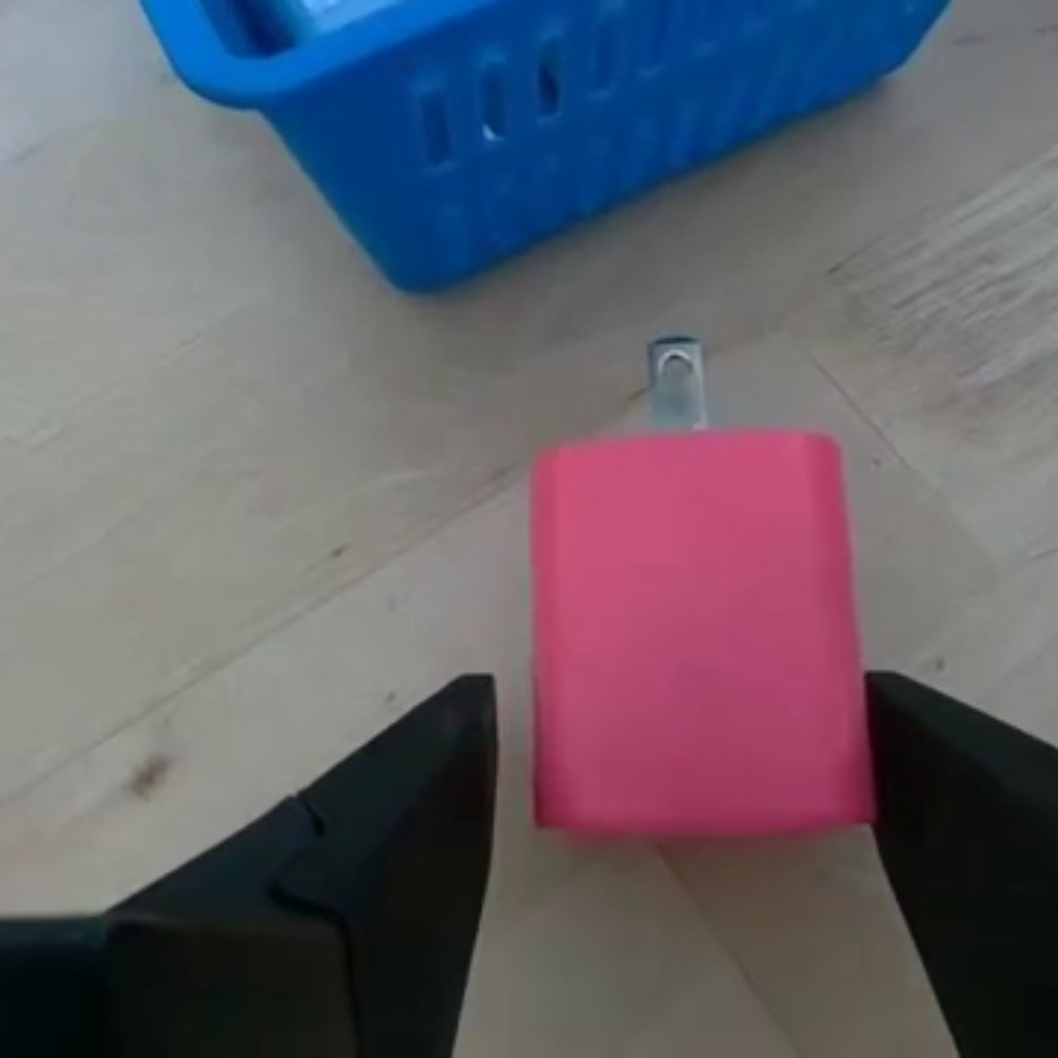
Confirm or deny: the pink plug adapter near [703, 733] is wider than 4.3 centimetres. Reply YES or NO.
NO
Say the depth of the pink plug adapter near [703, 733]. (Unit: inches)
3 inches
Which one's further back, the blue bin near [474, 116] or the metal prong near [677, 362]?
The metal prong
